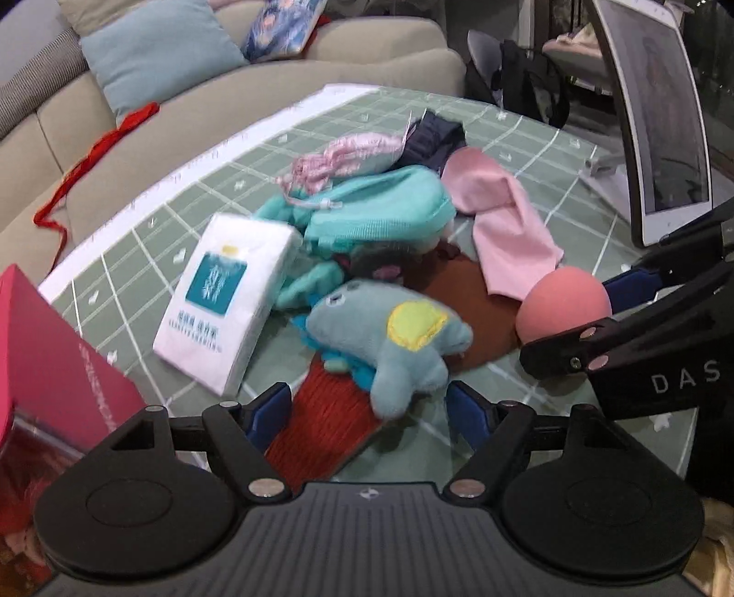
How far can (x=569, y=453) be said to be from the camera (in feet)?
0.207

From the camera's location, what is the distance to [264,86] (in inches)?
23.08

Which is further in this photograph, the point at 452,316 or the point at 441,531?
the point at 452,316

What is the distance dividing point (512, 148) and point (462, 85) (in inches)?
25.61

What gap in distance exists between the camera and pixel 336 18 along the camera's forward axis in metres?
0.999

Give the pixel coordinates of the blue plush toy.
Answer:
(390, 331)

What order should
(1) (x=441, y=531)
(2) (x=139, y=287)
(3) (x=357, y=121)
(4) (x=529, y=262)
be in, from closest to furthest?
(1) (x=441, y=531)
(4) (x=529, y=262)
(2) (x=139, y=287)
(3) (x=357, y=121)

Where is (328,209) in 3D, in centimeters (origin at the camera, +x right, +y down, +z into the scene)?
(-2.4, -5.8, 20.0)

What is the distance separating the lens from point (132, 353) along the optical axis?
0.656 ft

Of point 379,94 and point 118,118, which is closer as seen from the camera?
point 379,94

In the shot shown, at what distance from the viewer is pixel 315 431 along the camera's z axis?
0.139 m

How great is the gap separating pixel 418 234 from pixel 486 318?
59 mm

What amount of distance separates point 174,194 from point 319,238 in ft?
0.885

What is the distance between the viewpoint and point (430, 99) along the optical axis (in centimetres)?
40.7

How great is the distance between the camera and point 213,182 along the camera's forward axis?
334mm

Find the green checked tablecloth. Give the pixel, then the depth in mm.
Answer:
(574, 184), 257 mm

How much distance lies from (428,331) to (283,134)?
363 millimetres

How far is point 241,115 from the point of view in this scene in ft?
1.611

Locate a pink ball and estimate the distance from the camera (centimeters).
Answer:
[564, 306], 13.3 centimeters

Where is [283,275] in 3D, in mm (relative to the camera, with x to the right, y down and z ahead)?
(-46, -16, 182)
